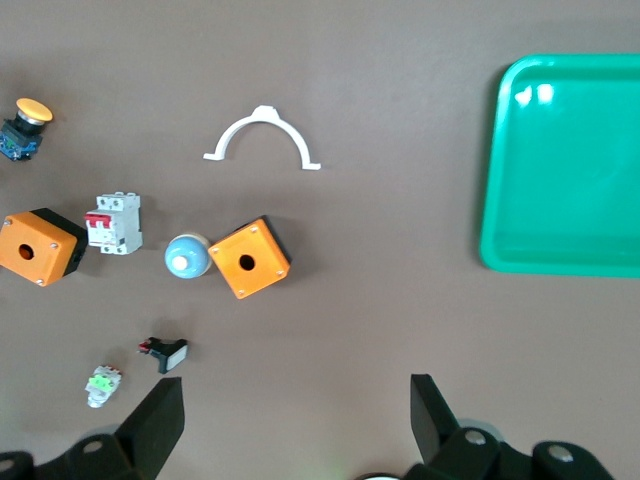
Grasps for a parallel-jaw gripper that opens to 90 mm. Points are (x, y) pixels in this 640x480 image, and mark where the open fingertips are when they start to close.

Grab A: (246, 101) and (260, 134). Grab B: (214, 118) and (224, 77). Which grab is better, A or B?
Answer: A

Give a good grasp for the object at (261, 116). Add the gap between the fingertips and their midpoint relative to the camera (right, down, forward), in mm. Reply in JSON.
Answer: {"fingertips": [[265, 130], [266, 98]], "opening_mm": 40, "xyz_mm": [-72, -162, 494]}

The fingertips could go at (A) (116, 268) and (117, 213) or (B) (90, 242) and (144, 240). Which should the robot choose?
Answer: B

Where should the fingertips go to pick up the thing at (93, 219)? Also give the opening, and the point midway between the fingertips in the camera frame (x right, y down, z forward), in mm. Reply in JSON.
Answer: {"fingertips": [[104, 191], [123, 257]], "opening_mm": 90, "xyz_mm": [-276, -22, 511]}

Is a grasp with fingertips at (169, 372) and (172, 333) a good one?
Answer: Yes

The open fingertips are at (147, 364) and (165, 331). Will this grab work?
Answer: Yes

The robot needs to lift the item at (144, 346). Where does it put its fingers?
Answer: [[164, 331], [175, 374]]

